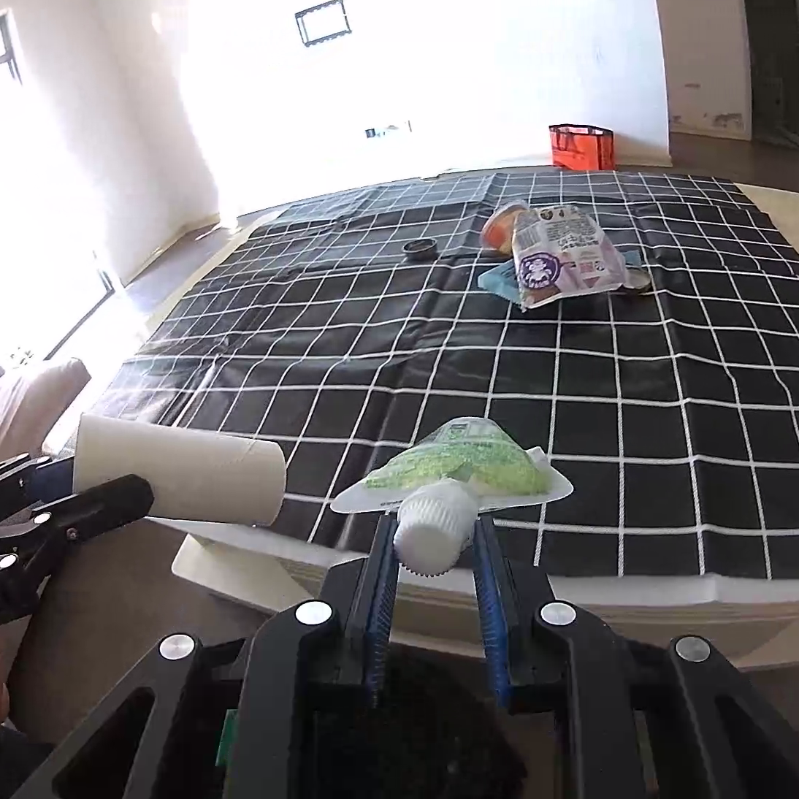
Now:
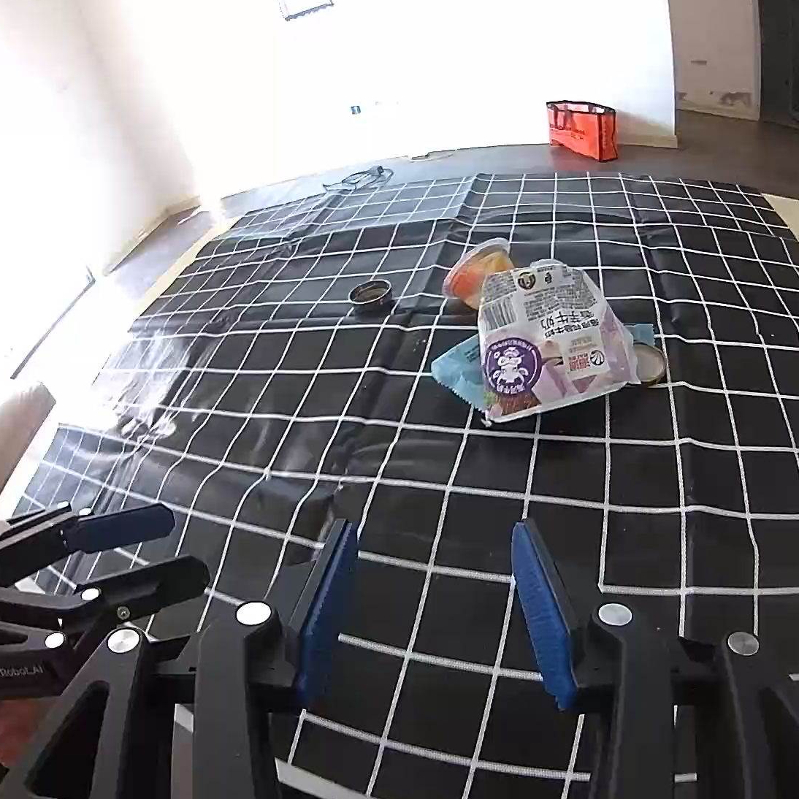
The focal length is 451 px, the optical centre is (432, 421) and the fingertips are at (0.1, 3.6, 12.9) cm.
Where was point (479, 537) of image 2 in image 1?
[525, 375]
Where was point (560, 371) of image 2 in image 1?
[573, 271]
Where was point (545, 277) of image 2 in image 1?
[559, 213]
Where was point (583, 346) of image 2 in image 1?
[589, 257]
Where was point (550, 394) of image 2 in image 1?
[567, 286]
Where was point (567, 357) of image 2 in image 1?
[578, 263]
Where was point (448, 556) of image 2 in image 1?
[503, 387]
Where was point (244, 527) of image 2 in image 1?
[331, 387]
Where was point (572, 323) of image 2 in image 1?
[580, 242]
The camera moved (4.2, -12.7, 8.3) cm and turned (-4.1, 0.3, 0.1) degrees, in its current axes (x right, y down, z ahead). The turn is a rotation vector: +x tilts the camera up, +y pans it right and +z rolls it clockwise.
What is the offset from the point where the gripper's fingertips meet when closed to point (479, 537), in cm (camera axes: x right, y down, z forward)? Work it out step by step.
Same point in image 1: (525, 375)
Lens distortion: small
Without the rotation = (525, 375) rotated by (4.1, -0.3, -0.1) degrees = (523, 342)
Disparity in y = 342 − 537 = -195 px
Pixels from centre = 342 − 421 = -79 px
Depth = (focal length × move down − pixels from centre × move ahead) ÷ disparity = (451 × (-12.7) − (-79) × 8.3) ÷ (-195) = (-5727.7 − (-655.7)) ÷ (-195) = -5072 ÷ (-195) = 26.0 cm
Right of the camera ≈ 2.8 cm
Down from the camera ≈ 6.9 cm
From the fingertips = (right, down, depth) − fingertips = (2.8, 6.9, 26.0) − (0.1, 3.6, 12.9) = (2.7, 3.3, 13.1) cm
Would closing now pinch that exact spot? no
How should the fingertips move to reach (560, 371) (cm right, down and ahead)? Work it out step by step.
Same point in image 1: (573, 271)
Lens distortion: too large to triangulate
Depth by eye ≈ 27.5 cm
Right of the camera ≈ 8.0 cm
Down from the camera ≈ -3.2 cm
From the fingertips = (right, down, depth) − fingertips = (8.0, -3.2, 27.5) − (0.1, 3.6, 12.9) = (7.9, -6.8, 14.6) cm
Would closing now pinch that exact spot? no
